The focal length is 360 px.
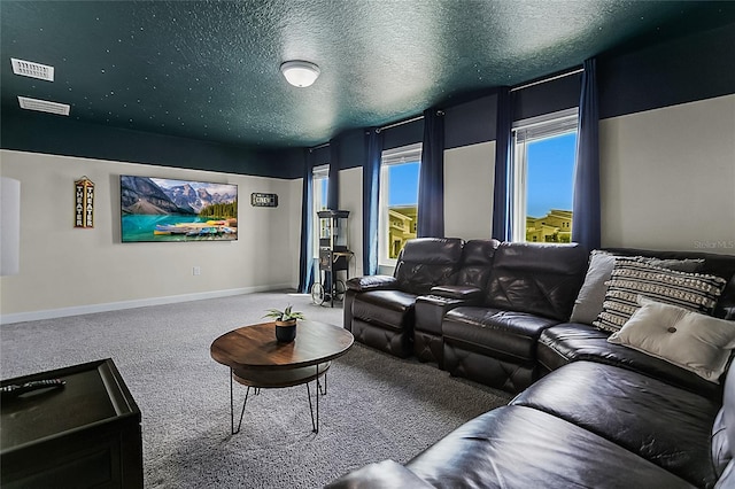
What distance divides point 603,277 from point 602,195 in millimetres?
912

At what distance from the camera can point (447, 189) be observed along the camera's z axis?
167 inches

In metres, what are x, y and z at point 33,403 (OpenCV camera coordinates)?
(-1.22, 0.58, 1.30)

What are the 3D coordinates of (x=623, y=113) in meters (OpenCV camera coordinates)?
(2.10, -1.08, 2.93)

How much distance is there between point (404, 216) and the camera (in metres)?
5.04

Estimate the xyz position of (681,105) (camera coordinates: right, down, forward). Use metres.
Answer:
(2.34, -1.04, 2.65)

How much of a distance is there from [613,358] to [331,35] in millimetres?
2740

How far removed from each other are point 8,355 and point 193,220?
2958 millimetres

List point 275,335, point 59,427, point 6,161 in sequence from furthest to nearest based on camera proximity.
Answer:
point 6,161
point 275,335
point 59,427

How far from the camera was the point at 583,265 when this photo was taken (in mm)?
2824

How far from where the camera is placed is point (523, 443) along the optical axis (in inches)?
45.4

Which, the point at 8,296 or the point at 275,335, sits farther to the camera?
the point at 8,296

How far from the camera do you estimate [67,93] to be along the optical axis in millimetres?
3783

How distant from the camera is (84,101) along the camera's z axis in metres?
4.04

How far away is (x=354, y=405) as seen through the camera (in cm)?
238

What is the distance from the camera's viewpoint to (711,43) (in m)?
2.52

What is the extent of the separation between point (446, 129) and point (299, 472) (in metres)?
3.76

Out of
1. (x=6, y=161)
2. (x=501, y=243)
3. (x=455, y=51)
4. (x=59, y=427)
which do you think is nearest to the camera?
(x=59, y=427)

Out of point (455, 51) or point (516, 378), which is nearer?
point (516, 378)

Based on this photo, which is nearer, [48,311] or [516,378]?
[516,378]

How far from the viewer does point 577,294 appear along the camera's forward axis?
2742mm

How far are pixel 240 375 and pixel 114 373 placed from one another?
625 millimetres

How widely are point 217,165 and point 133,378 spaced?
165 inches
